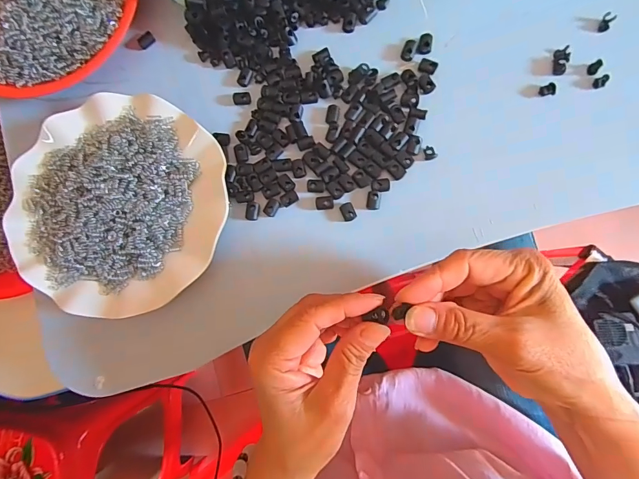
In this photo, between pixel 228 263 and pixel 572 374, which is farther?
pixel 228 263

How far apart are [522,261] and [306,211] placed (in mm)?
161

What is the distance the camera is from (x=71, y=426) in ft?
1.930

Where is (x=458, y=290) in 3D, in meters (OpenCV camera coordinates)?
(0.090, 0.034, 0.244)

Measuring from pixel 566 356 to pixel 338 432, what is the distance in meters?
0.131

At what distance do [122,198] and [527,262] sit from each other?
291 millimetres

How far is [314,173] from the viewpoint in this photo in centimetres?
30.9

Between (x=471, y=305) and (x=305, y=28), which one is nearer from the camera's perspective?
(x=471, y=305)

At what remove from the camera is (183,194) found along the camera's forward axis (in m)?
0.298

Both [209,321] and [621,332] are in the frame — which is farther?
[621,332]

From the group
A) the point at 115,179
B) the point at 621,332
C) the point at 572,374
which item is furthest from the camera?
the point at 621,332

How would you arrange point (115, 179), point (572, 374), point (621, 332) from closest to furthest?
1. point (572, 374)
2. point (115, 179)
3. point (621, 332)

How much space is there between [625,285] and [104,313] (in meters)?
0.748

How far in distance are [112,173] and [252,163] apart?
113 millimetres

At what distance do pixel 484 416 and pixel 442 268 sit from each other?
225 mm

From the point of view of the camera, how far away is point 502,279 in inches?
8.62

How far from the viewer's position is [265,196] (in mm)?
307

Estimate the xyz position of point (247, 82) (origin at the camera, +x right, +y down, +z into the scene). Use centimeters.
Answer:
(-6.4, -13.9, 31.8)

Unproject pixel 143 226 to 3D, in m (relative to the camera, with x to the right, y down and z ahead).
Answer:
(-0.145, -0.011, 0.290)

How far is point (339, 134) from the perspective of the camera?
1.012 feet

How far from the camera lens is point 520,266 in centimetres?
21.6

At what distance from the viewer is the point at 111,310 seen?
0.282 meters

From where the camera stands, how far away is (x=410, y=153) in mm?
304
